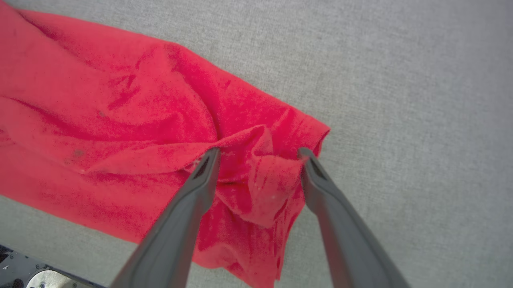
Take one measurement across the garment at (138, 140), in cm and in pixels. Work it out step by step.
True span ≈ 14.2 cm
Endpoints: (105, 232), (175, 43)
Span in the image = sqrt((175 - 105)^2 + (232 - 43)^2) = 202 px
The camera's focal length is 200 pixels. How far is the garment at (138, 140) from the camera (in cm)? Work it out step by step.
Distance from the camera = focal length * true span / span in the image = 200 * 14.2 / 202 = 14.1 cm
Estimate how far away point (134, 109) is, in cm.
13.3
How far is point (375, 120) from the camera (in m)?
0.15
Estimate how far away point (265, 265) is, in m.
0.13
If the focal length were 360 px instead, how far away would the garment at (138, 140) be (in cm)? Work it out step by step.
Distance from the camera = focal length * true span / span in the image = 360 * 14.2 / 202 = 25.3 cm
